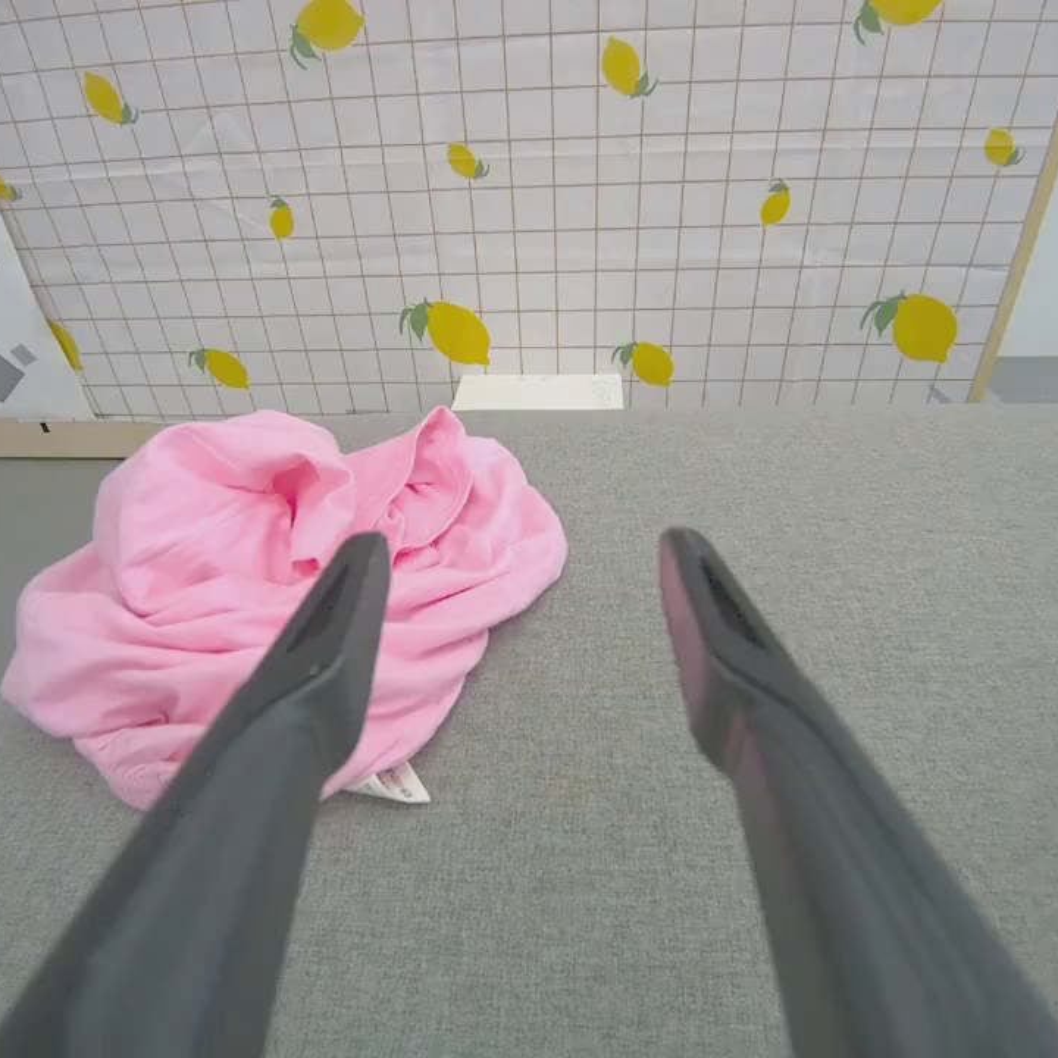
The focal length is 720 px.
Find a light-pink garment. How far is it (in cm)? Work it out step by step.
Pixel: (240, 497)
Opposite edges: (119, 795), (407, 433)
Size in the image = √((407 - 119)² + (795 - 433)²) = 463 px
Physical size ≈ 20.2 cm
Distance = focal length · physical size / size in the image = 720 · 20.2 / 463 = 31.4 cm
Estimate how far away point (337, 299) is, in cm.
94.5
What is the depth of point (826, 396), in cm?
95.2
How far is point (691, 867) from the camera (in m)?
0.22
